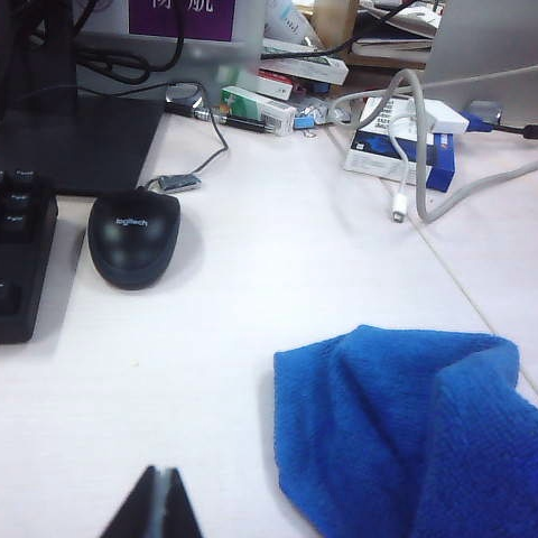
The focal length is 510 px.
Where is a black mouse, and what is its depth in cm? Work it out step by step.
Position in the image: (135, 235)
Endpoints: (88, 231), (175, 245)
Apparent size = √((175 − 88)² + (245 − 231)²) = 88 px
True size ≈ 5.7 cm
Depth = focal length × true size / apparent size = 510 × 5.7 / 88 = 33.0 cm
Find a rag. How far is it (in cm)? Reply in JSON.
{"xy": [416, 432], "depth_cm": 22.2}
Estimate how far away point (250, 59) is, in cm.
57.6
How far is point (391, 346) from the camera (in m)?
0.242
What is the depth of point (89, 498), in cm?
21.6
